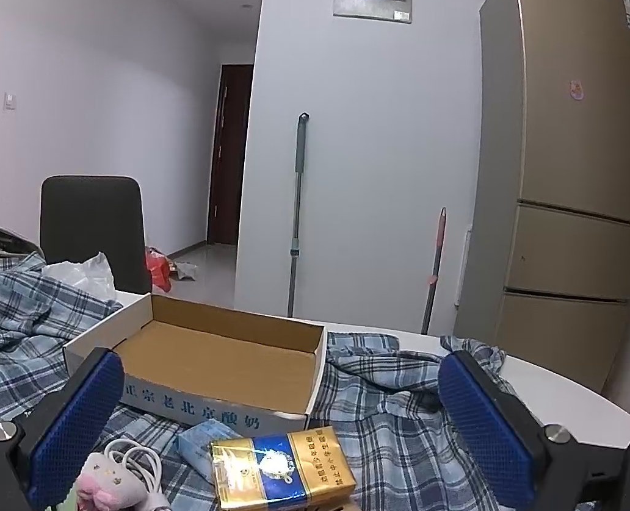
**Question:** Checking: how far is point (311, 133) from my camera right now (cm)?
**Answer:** 145.2

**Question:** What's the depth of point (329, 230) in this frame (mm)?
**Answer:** 1512

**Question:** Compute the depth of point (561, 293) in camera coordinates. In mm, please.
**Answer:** 950

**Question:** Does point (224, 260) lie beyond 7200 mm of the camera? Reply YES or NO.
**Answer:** NO

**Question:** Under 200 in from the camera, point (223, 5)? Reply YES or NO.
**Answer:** YES

